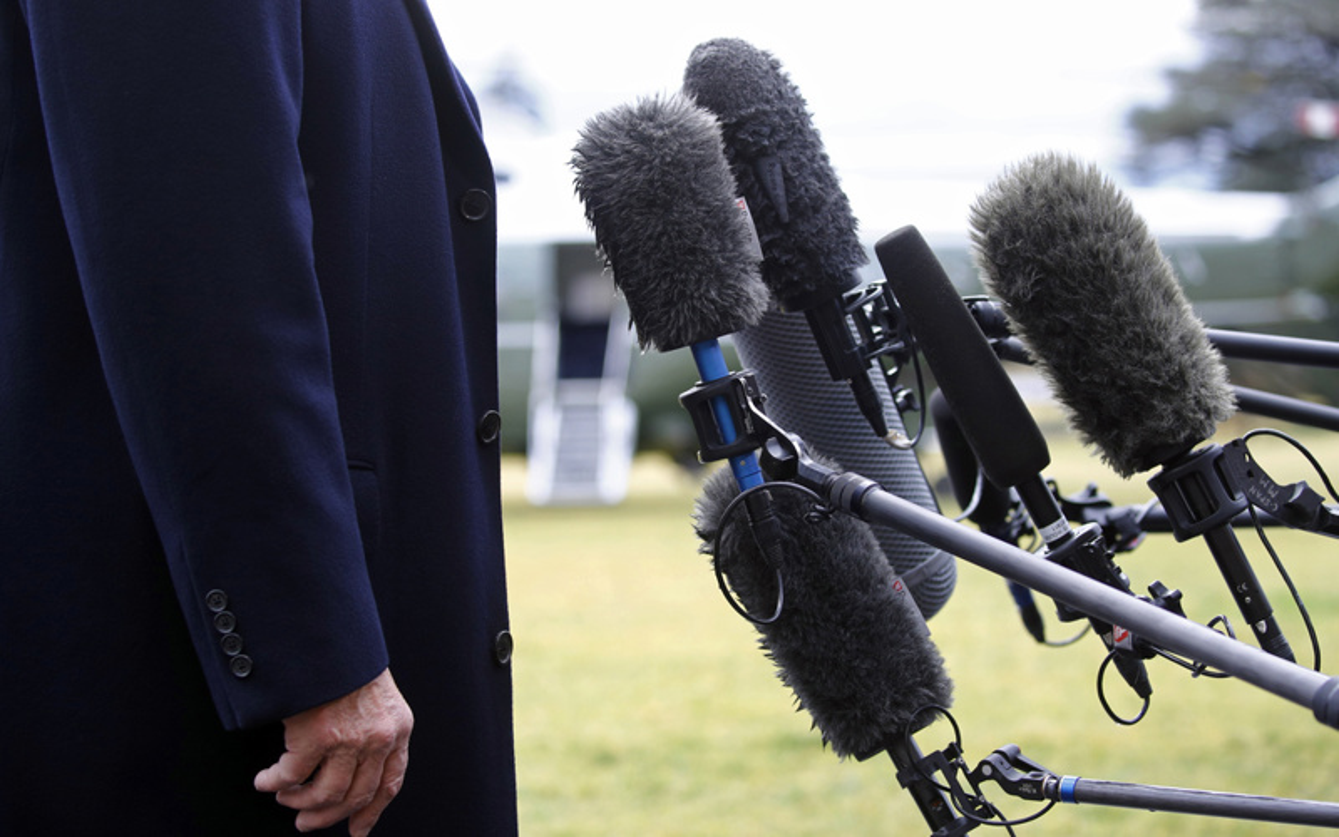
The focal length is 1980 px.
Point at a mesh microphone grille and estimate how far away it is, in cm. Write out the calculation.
Pixel: (847, 439)
Edges: (764, 315), (951, 590)
Size in the image = √((951 - 764)² + (590 - 315)²) = 333 px
Actual size ≈ 23.6 cm
Depth = focal length · actual size / size in the image = 1980 · 23.6 / 333 = 140.3 cm
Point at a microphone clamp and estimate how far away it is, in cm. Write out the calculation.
Pixel: (738, 410)
Edges: (715, 380), (742, 452)
Size in the image = √((742 - 715)² + (452 - 380)²) = 77 px
Actual size ≈ 4.9 cm
Depth = focal length · actual size / size in the image = 1980 · 4.9 / 77 = 126.0 cm
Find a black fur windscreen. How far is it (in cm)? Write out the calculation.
Pixel: (1098, 312)
Edges: (1015, 168), (1185, 449)
Size in the image = √((1185 - 1015)² + (449 - 168)²) = 328 px
Actual size ≈ 20.7 cm
Depth = focal length · actual size / size in the image = 1980 · 20.7 / 328 = 125.0 cm
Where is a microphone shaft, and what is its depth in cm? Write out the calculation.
Pixel: (722, 412)
Edges: (702, 342), (750, 487)
Size in the image = √((750 - 702)² + (487 - 342)²) = 153 px
Actual size ≈ 9.8 cm
Depth = focal length · actual size / size in the image = 1980 · 9.8 / 153 = 126.8 cm
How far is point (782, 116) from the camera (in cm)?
133.9
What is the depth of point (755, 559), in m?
1.301
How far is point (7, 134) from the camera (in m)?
1.100
